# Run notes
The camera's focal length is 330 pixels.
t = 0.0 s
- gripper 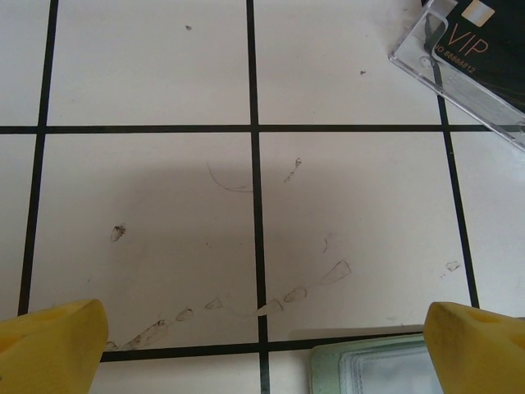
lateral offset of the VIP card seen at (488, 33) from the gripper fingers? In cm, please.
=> right: 10.6 cm
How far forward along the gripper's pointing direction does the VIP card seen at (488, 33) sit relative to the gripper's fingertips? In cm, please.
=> 10.3 cm
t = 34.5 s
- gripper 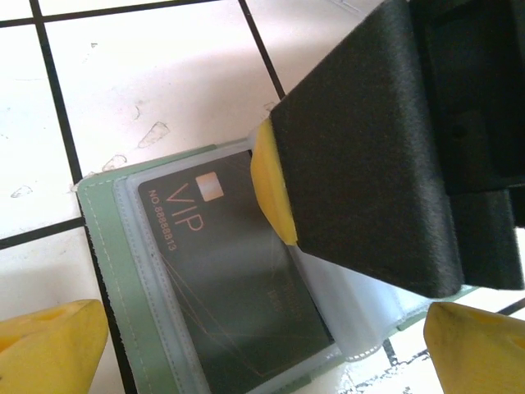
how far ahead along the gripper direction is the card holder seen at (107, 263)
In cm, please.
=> 2.8 cm
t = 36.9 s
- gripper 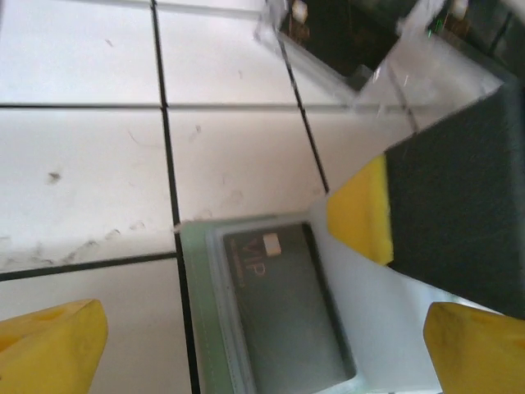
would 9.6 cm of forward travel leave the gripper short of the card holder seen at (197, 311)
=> nope
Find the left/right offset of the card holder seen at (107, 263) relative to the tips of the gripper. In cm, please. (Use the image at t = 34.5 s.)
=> left: 5.9 cm
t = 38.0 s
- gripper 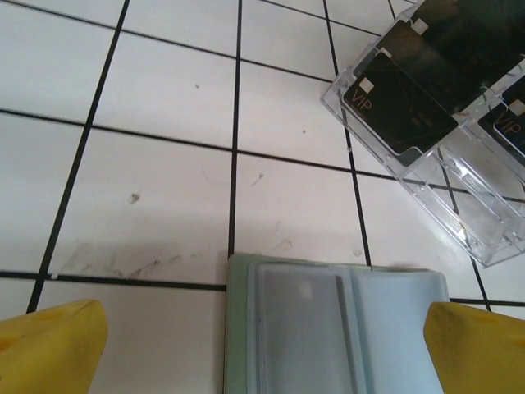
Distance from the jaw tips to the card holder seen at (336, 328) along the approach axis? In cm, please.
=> 7.4 cm
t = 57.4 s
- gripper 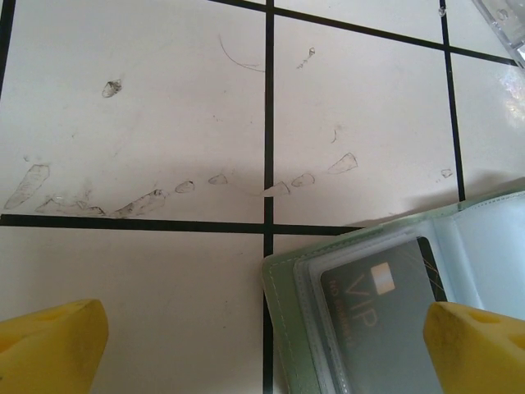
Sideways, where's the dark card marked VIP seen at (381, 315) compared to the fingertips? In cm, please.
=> right: 4.6 cm
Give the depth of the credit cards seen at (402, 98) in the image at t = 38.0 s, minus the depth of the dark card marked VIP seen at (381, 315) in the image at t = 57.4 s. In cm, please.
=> 14.5 cm
